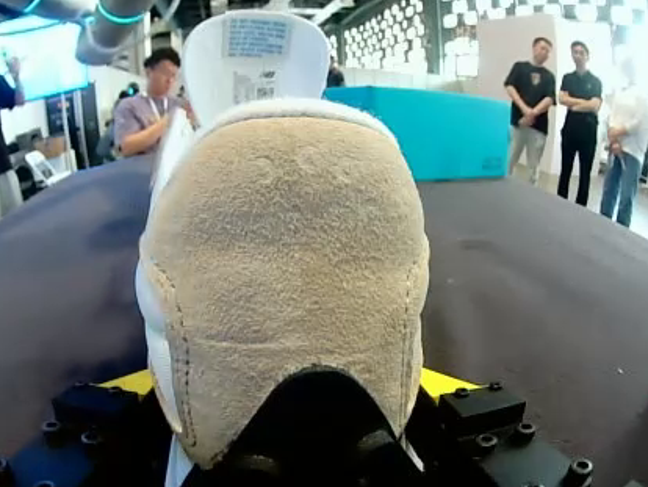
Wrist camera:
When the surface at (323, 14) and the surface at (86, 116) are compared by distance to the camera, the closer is the surface at (86, 116).
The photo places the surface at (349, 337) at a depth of 0.06 m.
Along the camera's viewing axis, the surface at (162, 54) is 1.41 m out.
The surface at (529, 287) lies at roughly 0.21 m from the camera.
